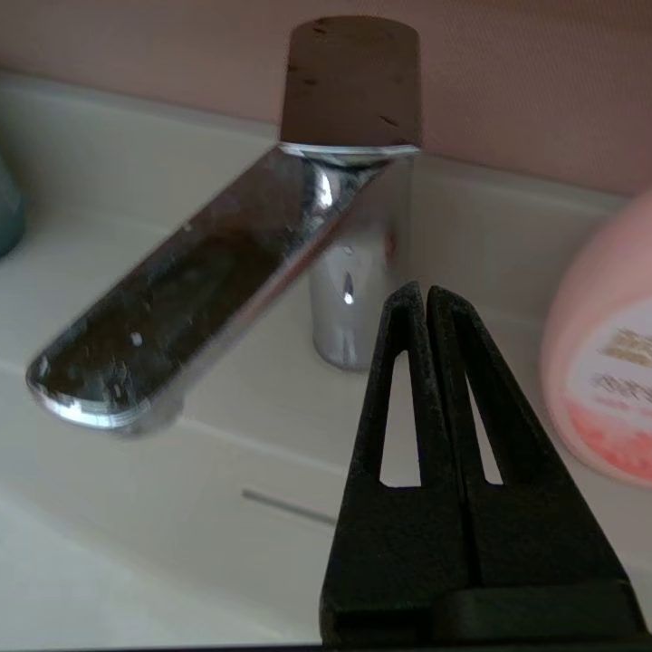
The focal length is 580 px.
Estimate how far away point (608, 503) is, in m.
0.241
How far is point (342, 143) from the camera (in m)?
0.166
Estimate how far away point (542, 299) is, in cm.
29.6
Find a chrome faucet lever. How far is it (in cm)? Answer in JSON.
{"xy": [310, 211], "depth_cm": 19.2}
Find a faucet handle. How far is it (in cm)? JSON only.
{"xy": [350, 111], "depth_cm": 17.5}
